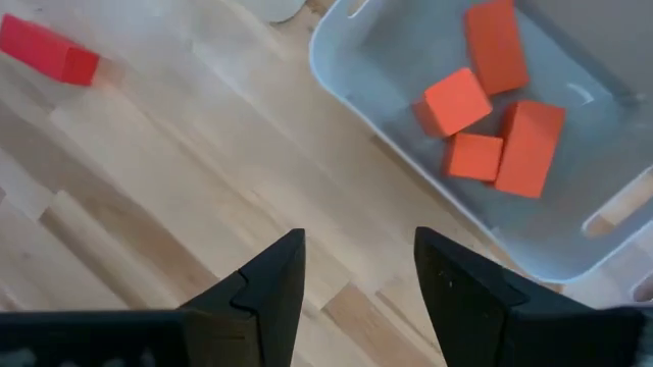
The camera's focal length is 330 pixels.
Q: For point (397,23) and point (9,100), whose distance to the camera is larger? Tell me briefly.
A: That would be point (9,100).
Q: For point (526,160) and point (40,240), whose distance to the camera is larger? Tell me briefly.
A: That would be point (40,240).
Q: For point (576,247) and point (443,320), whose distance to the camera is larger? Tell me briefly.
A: That would be point (576,247).
